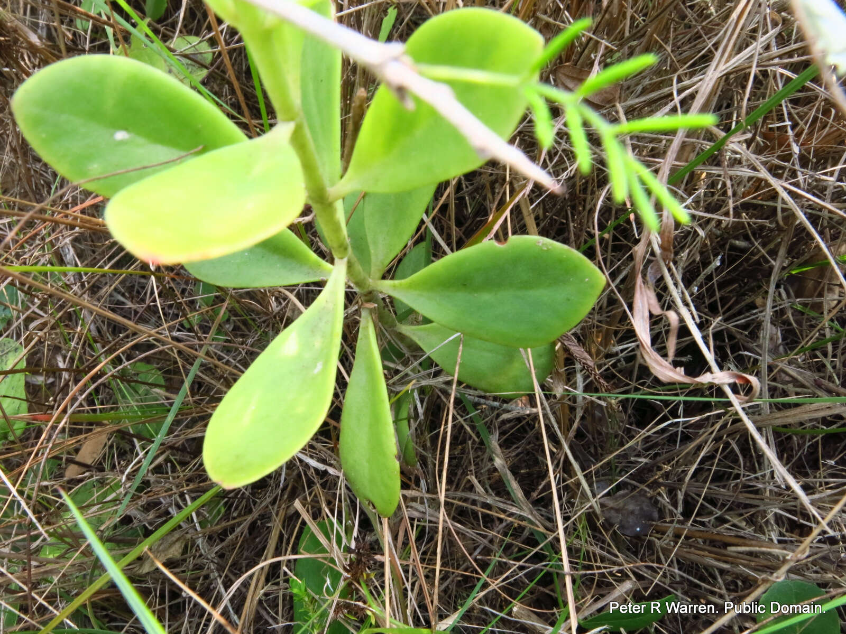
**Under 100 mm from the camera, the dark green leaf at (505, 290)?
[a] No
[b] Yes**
a

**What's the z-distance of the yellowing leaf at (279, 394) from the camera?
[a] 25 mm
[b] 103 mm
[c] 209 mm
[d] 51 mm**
c

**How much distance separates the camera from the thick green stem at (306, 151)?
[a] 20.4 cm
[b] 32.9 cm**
a

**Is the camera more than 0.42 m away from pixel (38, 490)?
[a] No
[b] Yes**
a

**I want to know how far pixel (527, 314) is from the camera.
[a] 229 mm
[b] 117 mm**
a

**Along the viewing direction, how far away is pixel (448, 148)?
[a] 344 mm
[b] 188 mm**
b

